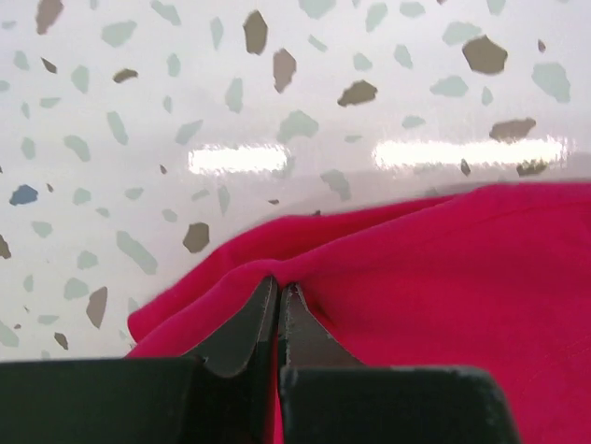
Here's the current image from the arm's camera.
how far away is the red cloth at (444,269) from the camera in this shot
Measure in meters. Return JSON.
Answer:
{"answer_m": 0.18}
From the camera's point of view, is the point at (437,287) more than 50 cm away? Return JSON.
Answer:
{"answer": false}
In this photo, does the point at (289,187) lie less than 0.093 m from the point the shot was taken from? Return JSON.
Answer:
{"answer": false}
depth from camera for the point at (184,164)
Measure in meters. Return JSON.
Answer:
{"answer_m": 0.20}
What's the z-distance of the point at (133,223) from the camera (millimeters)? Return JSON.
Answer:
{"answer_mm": 210}
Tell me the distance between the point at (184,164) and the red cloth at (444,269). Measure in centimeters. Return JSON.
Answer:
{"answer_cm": 15}
